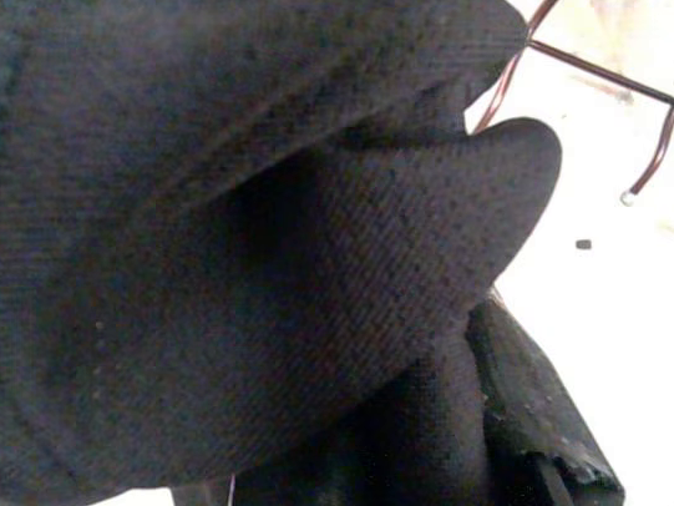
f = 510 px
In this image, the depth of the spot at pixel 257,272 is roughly 6 centimetres.
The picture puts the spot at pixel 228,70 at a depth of 5 centimetres.
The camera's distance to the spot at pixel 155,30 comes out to 5 centimetres.
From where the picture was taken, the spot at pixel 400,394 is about 6 centimetres away.
